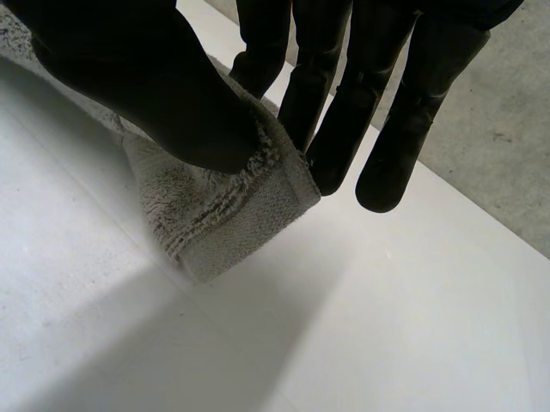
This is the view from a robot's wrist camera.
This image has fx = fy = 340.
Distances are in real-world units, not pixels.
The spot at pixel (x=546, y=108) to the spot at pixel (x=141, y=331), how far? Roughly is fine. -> 62 centimeters
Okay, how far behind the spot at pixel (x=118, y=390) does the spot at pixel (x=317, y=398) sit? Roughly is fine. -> 4 centimeters
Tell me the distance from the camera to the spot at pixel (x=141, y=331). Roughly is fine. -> 16 centimeters
